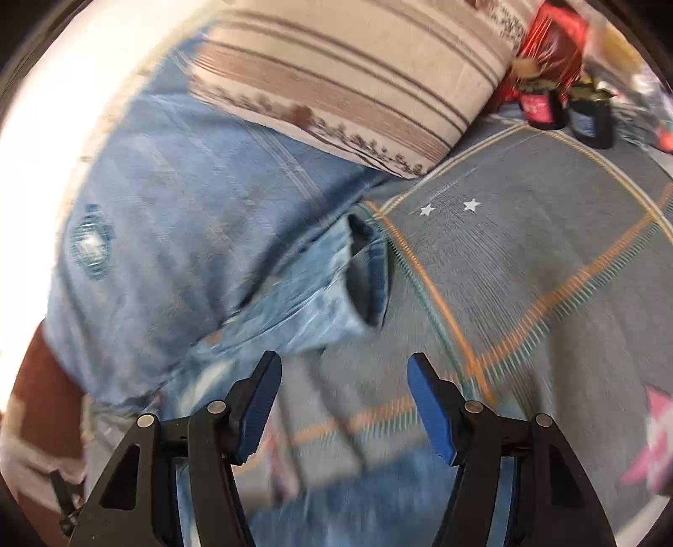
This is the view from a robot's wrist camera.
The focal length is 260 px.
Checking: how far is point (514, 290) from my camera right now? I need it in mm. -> 143 mm.
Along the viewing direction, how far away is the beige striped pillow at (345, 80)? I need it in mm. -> 174 mm or so.
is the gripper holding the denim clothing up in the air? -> no, the gripper's jaws are open and empty.
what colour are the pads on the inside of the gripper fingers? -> blue
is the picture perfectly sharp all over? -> not really, it's a bit soft and blurry in places
